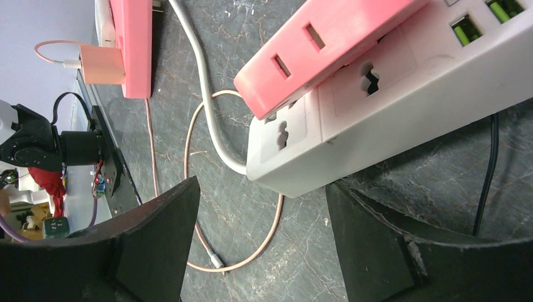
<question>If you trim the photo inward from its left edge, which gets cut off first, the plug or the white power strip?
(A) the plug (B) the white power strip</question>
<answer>A</answer>
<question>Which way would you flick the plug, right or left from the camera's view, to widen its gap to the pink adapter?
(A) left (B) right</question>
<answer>A</answer>
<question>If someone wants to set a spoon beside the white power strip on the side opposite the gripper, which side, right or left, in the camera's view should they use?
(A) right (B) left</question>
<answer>A</answer>
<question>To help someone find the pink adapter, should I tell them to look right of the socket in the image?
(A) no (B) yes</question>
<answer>B</answer>
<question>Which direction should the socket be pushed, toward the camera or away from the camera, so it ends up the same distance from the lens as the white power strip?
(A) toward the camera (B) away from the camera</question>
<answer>A</answer>
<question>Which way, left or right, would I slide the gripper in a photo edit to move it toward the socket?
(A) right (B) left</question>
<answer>B</answer>
